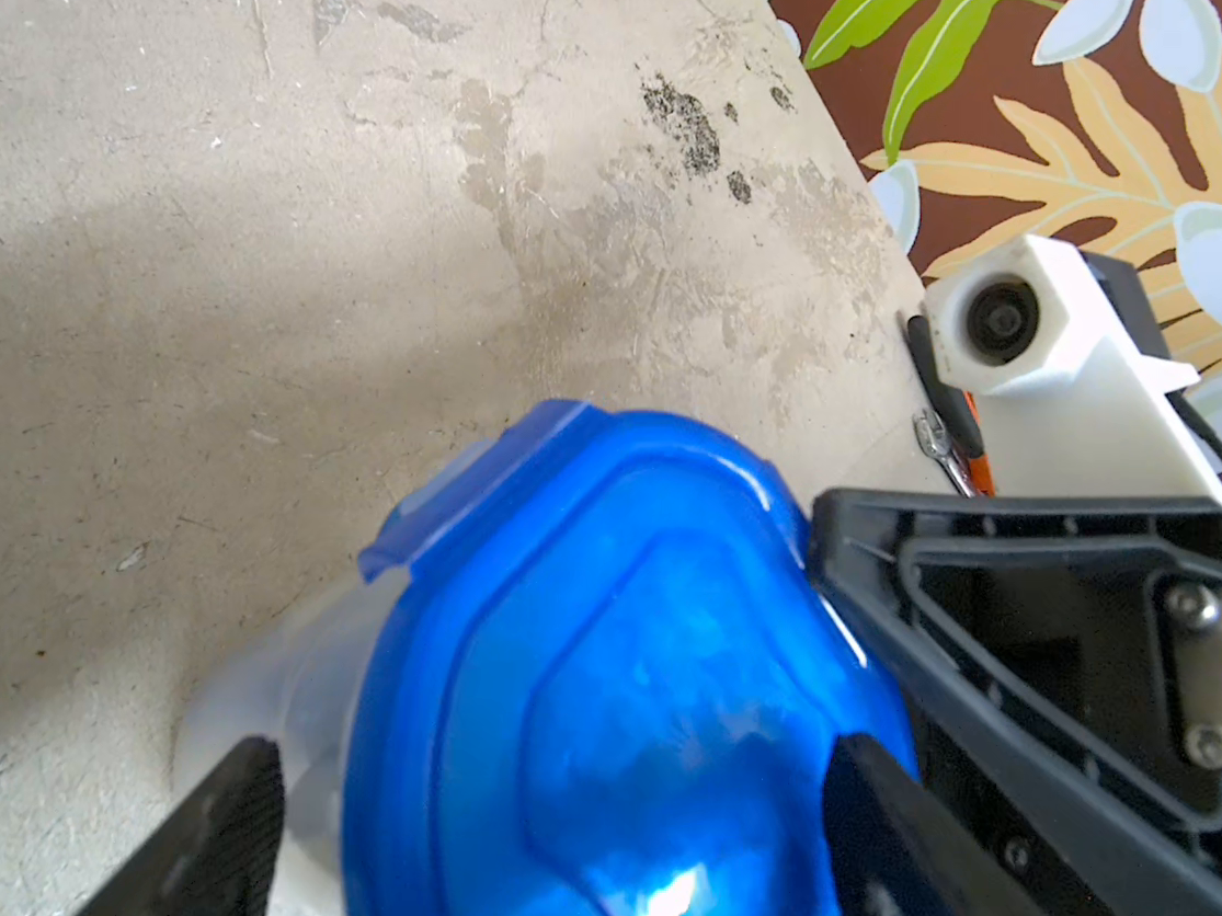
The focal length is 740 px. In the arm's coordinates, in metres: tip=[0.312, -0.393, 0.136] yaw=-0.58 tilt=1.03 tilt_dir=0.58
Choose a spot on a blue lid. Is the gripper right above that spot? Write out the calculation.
Blue lid: pixel (520, 834)
Where the gripper would land: (563, 781)
Error right in the picture ≈ -0.013 m
Error up in the picture ≈ -0.004 m
Picture right, in the arm's axes = (cos(yaw), sin(yaw)) = (cos(-0.58), sin(-0.58)) = (0.836, -0.548)
Picture up, in the arm's axes = (-sin(yaw), cos(yaw)) = (0.548, 0.836)
Move = error right × picture right + error up × picture up = -0.013 × (0.836, -0.548) + (-0.004) × (0.548, 0.836) = (-0.013, 0.004) m
New position = tip + move = (0.312, -0.393) + (-0.013, 0.004) = (0.299, -0.389) m
Length of the move = √((-0.013)² + 0.004²) = 0.014 m
Lined up (within 0.02 m)? 0.014 < 0.02, so yes
